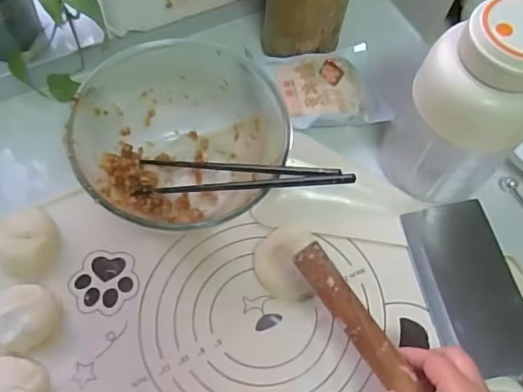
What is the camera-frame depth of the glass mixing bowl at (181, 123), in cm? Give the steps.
Opposite edges: (64, 134), (291, 134)
Actual size across the view ≈ 23.0 cm
Apparent size = 291 − 64 = 227 px
Focal length ≈ 500 px
Depth = focal length × actual size ÷ apparent size = 500 × 23.0 ÷ 227 = 50.7 cm
